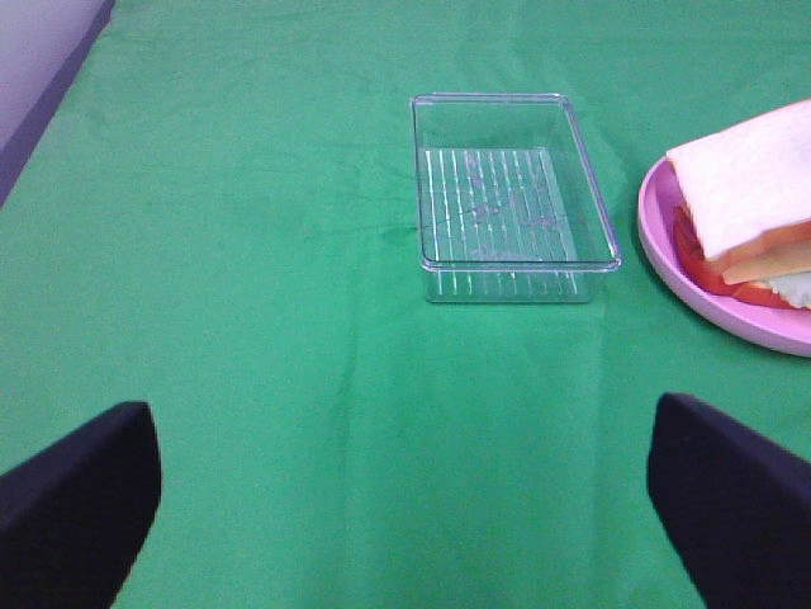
Q1. Where does the plate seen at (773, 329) sit laterally compared with the fingertips? (in millimetres) No need to be exact. Reply in plain English.
A1. From here, 241 millimetres to the right.

Q2. Robot self-check: advance 600 millimetres in gripper direction; still short of the plate?
A2. No.

